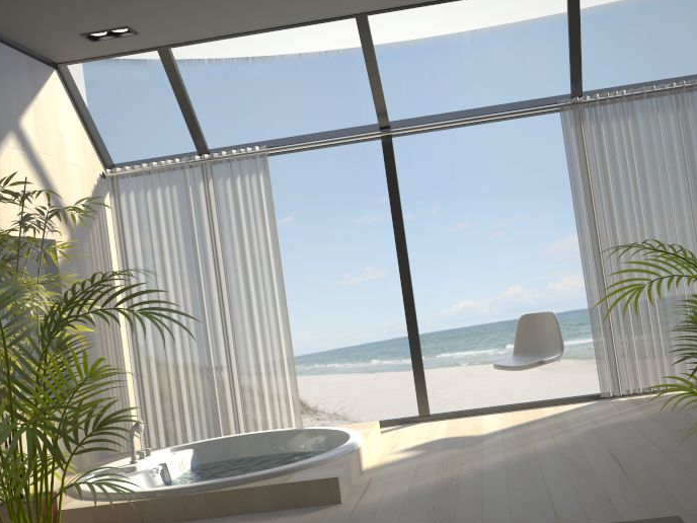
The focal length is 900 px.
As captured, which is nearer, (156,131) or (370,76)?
(370,76)

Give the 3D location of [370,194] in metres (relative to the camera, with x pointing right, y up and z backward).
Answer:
(0.41, 1.25, -16.68)

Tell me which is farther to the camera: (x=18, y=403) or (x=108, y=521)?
(x=108, y=521)

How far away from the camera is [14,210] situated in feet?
17.4

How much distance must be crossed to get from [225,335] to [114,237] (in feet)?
3.63

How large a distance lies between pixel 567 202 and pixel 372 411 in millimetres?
5236

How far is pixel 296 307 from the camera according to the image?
16.4m

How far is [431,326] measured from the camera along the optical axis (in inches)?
652

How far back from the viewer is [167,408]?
6.53 metres

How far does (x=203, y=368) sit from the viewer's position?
6.46 meters

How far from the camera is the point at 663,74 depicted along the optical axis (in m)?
15.6

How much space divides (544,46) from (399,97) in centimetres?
282

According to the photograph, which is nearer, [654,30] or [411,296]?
[411,296]

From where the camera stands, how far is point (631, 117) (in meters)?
6.09

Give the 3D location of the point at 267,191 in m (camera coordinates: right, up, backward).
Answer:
(-0.57, 0.50, -6.46)

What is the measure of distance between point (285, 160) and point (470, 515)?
13.3m

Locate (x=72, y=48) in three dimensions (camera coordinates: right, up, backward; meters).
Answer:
(-1.75, 1.36, -5.80)

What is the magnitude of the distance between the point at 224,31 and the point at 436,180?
1105 cm

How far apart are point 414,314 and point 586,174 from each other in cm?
154

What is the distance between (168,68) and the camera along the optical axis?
20.1ft

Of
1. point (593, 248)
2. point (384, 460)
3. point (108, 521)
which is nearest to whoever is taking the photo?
point (108, 521)

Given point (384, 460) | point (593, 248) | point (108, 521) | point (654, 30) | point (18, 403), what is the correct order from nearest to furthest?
point (18, 403) → point (108, 521) → point (384, 460) → point (593, 248) → point (654, 30)

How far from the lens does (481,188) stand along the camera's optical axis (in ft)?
54.1
